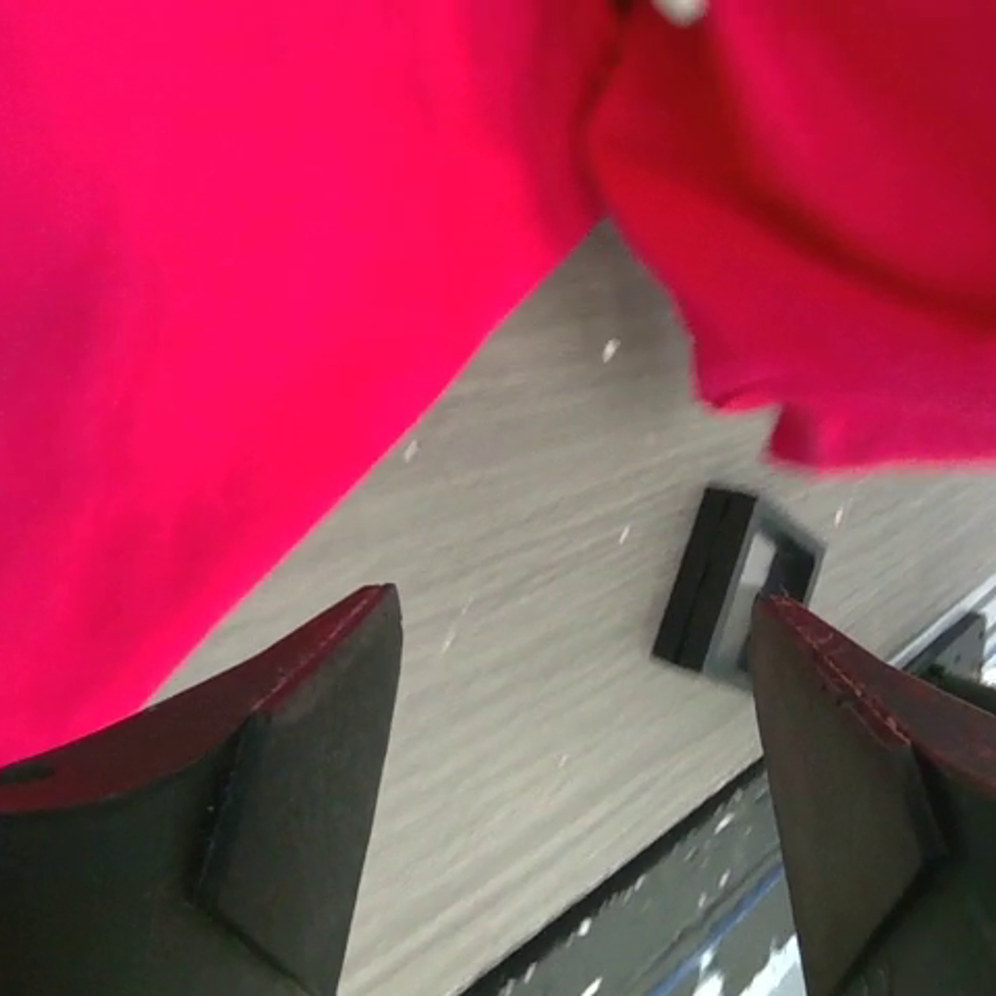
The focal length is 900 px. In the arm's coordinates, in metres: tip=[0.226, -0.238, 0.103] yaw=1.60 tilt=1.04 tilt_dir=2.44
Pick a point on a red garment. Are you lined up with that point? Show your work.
Red garment: at (131, 239)
Where the gripper would land if lowered straight down: (294, 540)
Offset right in the image ≈ -0.034 m
Offset up in the image ≈ 0.063 m
Image right, in the arm's axes = (cos(yaw), sin(yaw)) = (cos(1.60), sin(1.60)) = (-0.029, 1.000)
Image up, in the arm's axes = (-sin(yaw), cos(yaw)) = (-1.000, -0.029)
Move = offset right × image right + offset up × image up = -0.034 × (-0.029, 1.000) + 0.063 × (-1.000, -0.029) = (-0.062, -0.036) m
New position = tip + move = (0.226, -0.238) + (-0.062, -0.036) = (0.164, -0.274) m
Distance to move = √((-0.062)² + (-0.036)²) = 0.072 m
Lined up (within 0.02 m)? 0.072 ≥ 0.02, so no
